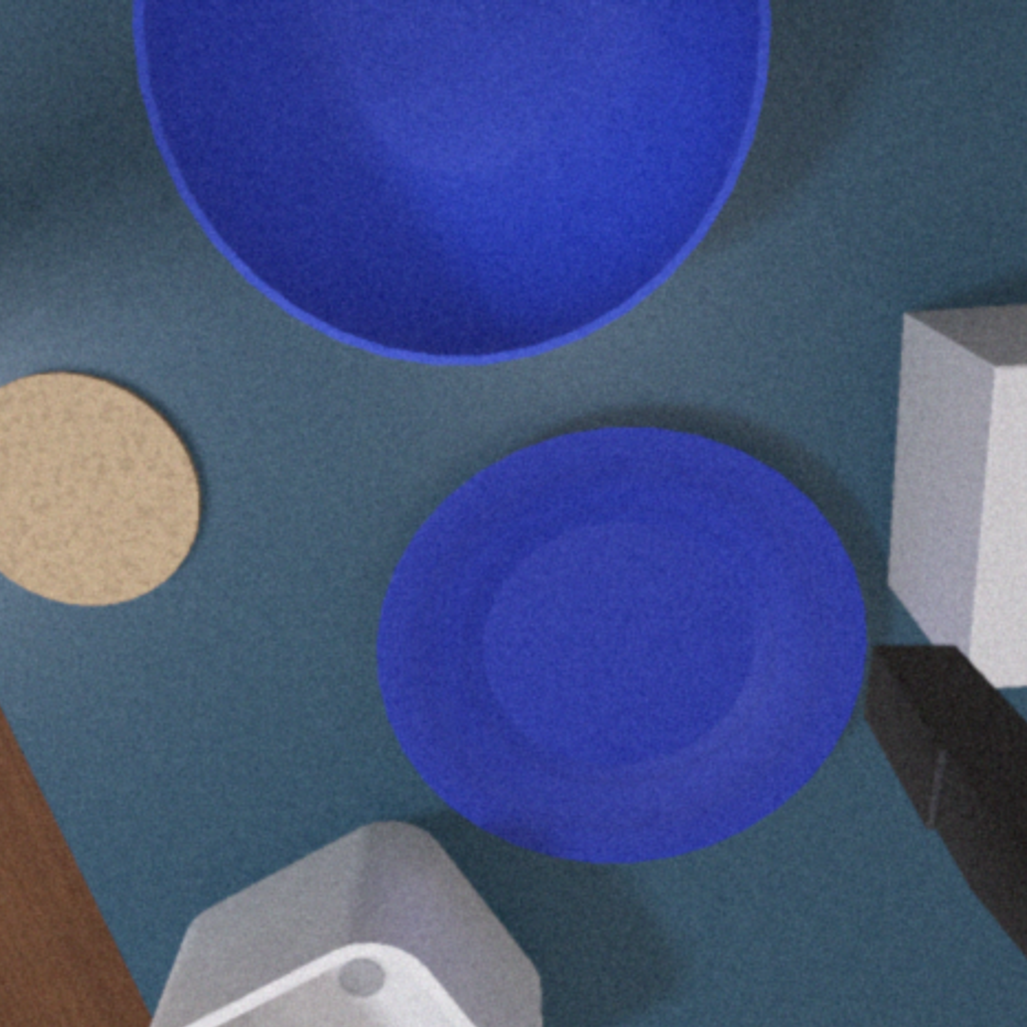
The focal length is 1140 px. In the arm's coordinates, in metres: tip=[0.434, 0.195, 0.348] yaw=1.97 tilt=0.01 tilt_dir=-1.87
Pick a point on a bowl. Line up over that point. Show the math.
Bowl: at (455, 155)
Where the gripper would land: (481, 277)
Offset right in the picture ≈ -0.010 m
Offset up in the picture ≈ 0.039 m
Picture right, in the arm's axes = (cos(yaw), sin(yaw)) = (cos(1.97), sin(1.97)) = (-0.389, 0.921)
Picture up, in the arm's axes = (-sin(yaw), cos(yaw)) = (-0.921, -0.389)
Move = offset right × picture right + offset up × picture up = -0.010 × (-0.389, 0.921) + 0.039 × (-0.921, -0.389) = (-0.032, -0.024) m
Target = tip + move = (0.434, 0.195) + (-0.032, -0.024) = (0.402, 0.171) m
Distance to move = √((-0.032)² + (-0.024)²) = 0.040 m
Lined up already (within 0.02 m)? 0.040 ≥ 0.02, so no
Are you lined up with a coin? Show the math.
Coin: at (360, 977)
Where the gripper would land: (481, 277)
Offset right in the picture ≈ -0.057 m
Offset up in the picture ≈ -0.322 m
Picture right, in the arm's axes = (cos(yaw), sin(yaw)) = (cos(1.97), sin(1.97)) = (-0.389, 0.921)
Picture up, in the arm's axes = (-sin(yaw), cos(yaw)) = (-0.921, -0.389)
Move = offset right × picture right + offset up × picture up = -0.057 × (-0.389, 0.921) + (-0.322) × (-0.921, -0.389) = (0.319, 0.073) m
Target = tip + move = (0.434, 0.195) + (0.319, 0.073) = (0.753, 0.268) m
Distance to move = √(0.319² + 0.073²) = 0.327 m
Lined up (within 0.02 m)? 0.327 ≥ 0.02, so no
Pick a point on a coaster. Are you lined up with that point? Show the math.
Coaster: at (76, 488)
Where the gripper would land: (481, 277)
Offset right in the picture ≈ -0.157 m
Offset up in the picture ≈ -0.085 m
Picture right, in the arm's axes = (cos(yaw), sin(yaw)) = (cos(1.97), sin(1.97)) = (-0.389, 0.921)
Picture up, in the arm's axes = (-sin(yaw), cos(yaw)) = (-0.921, -0.389)
Move = offset right × picture right + offset up × picture up = -0.157 × (-0.389, 0.921) + (-0.085) × (-0.921, -0.389) = (0.139, -0.112) m
Target = tip + move = (0.434, 0.195) + (0.139, -0.112) = (0.573, 0.083) m
Distance to move = √(0.139² + (-0.112)²) = 0.179 m
Lined up (within 0.02 m)? 0.179 ≥ 0.02, so no
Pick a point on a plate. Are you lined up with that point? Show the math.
Plate: at (622, 644)
Where the gripper would land: (481, 277)
Offset right in the picture ≈ 0.056 m
Offset up in the picture ≈ -0.150 m
Picture right, in the arm's axes = (cos(yaw), sin(yaw)) = (cos(1.97), sin(1.97)) = (-0.389, 0.921)
Picture up, in the arm's axes = (-sin(yaw), cos(yaw)) = (-0.921, -0.389)
Move = offset right × picture right + offset up × picture up = 0.056 × (-0.389, 0.921) + (-0.150) × (-0.921, -0.389) = (0.116, 0.110) m
Target = tip + move = (0.434, 0.195) + (0.116, 0.110) = (0.550, 0.305) m
Distance to move = √(0.116² + 0.110²) = 0.160 m
Lined up (within 0.02 m)? 0.160 ≥ 0.02, so no
